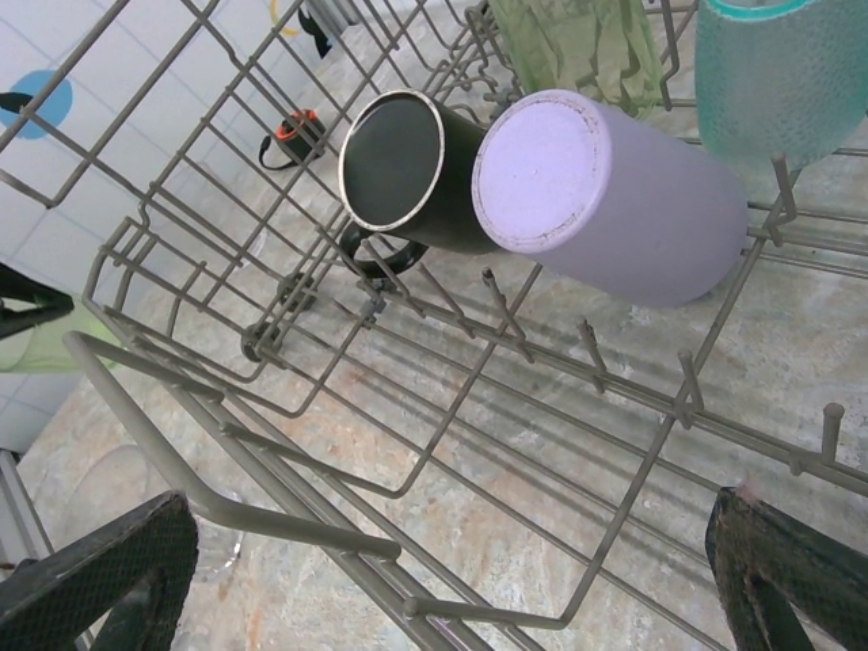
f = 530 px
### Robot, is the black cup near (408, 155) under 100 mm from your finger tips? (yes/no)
No.

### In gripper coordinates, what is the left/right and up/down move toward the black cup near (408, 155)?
Left by 21 mm, up by 30 mm.

